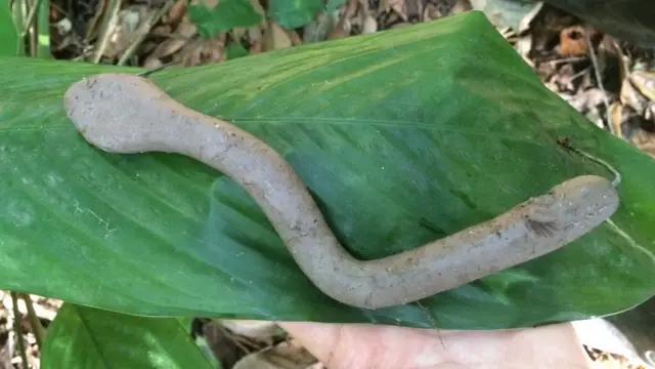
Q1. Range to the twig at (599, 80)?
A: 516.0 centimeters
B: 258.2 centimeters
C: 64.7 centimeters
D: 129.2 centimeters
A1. C

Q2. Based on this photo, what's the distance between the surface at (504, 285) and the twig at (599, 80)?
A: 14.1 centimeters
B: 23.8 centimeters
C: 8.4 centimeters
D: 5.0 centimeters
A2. B

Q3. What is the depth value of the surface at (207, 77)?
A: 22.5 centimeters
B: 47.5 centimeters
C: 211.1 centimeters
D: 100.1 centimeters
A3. B

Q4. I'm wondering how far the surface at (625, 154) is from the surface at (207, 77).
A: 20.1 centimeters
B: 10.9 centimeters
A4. A

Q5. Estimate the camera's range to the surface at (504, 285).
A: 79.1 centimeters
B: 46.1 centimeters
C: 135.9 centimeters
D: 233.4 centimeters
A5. B

